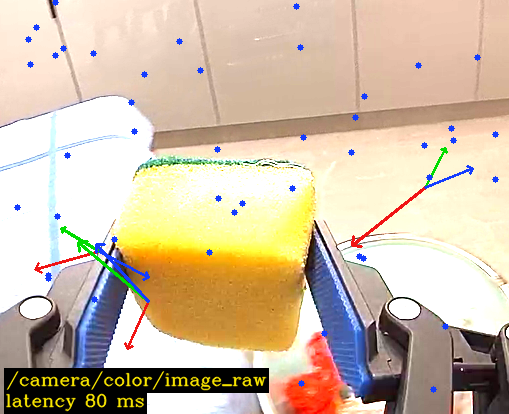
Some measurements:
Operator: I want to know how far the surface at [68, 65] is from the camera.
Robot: Roughly 112.3 centimetres.
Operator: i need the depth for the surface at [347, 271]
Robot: Roughly 9.2 centimetres.
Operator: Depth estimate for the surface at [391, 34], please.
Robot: Roughly 104.8 centimetres.
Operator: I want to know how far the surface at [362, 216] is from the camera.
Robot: Roughly 99.6 centimetres.
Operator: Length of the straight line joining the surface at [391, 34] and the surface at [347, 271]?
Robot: Roughly 113.3 centimetres.
